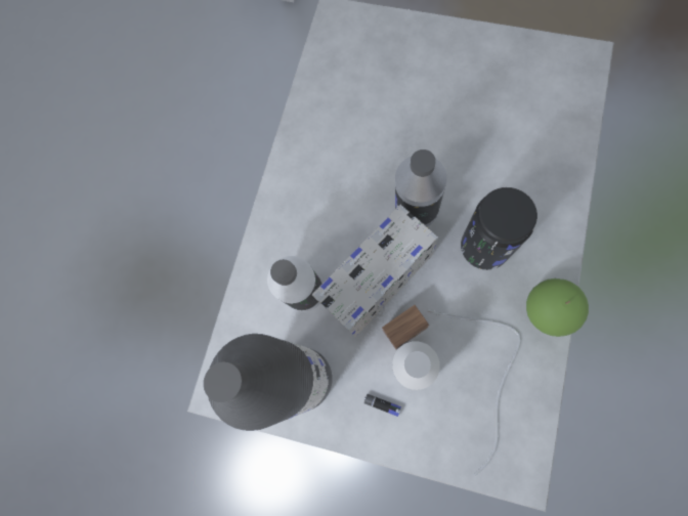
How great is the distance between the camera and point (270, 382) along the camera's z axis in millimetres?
401

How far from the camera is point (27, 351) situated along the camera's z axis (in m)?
1.395

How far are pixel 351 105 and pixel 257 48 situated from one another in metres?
0.978

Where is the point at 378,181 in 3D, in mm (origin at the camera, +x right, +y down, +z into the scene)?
(54, -119, 722)

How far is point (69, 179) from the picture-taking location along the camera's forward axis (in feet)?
4.995

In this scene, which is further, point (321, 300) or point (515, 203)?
point (321, 300)

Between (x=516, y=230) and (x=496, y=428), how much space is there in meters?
0.272

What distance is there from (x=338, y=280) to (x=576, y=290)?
0.308m

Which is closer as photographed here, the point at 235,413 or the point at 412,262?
the point at 235,413

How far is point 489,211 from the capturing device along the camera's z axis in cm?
54.1

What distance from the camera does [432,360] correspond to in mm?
548

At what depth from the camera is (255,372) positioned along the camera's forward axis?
0.390 meters

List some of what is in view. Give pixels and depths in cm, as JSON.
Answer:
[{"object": "bottle", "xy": [416, 366], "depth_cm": 52.5}, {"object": "battery", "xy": [382, 404], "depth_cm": 62.6}]

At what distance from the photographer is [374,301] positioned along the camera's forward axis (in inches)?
22.87

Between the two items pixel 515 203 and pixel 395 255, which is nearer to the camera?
pixel 515 203

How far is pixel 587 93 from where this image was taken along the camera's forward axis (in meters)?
0.721

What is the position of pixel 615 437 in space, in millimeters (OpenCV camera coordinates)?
(700, 462, 1165)

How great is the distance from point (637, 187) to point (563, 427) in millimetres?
718
